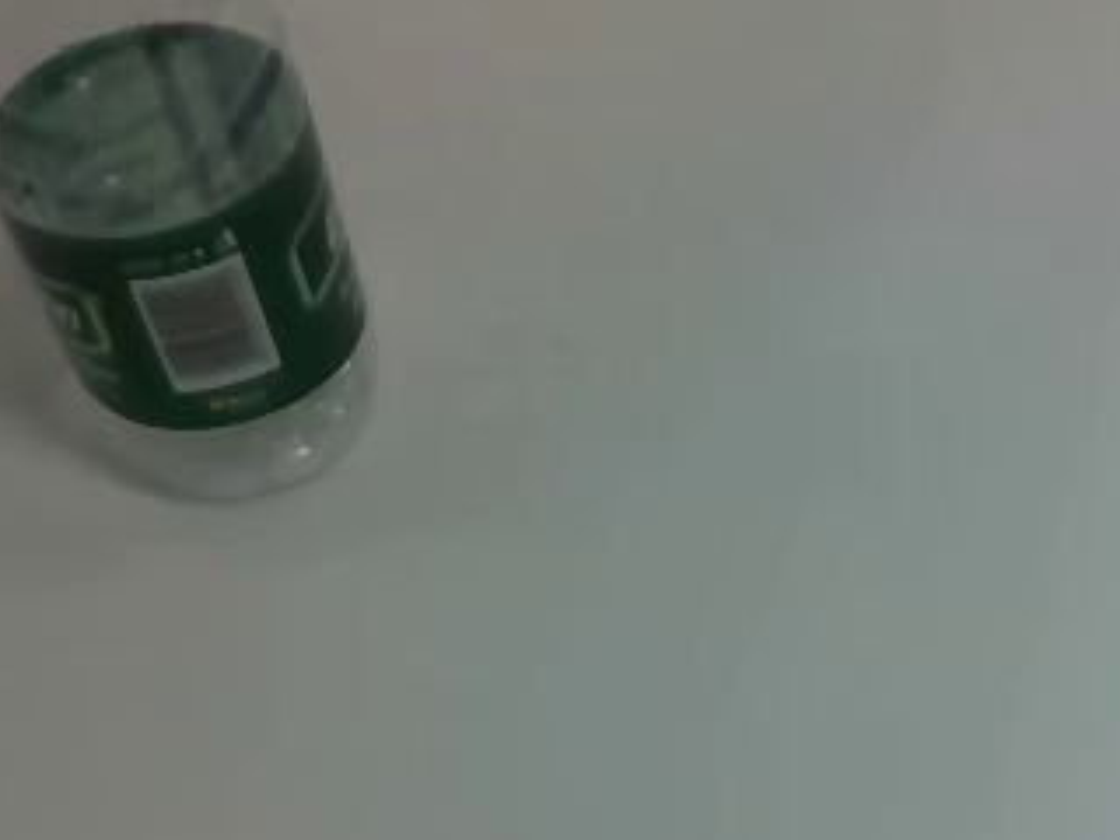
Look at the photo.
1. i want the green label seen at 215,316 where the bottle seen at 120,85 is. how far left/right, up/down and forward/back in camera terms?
Left by 0.006 m, up by 0.033 m, back by 0.033 m
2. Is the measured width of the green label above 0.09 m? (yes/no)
No
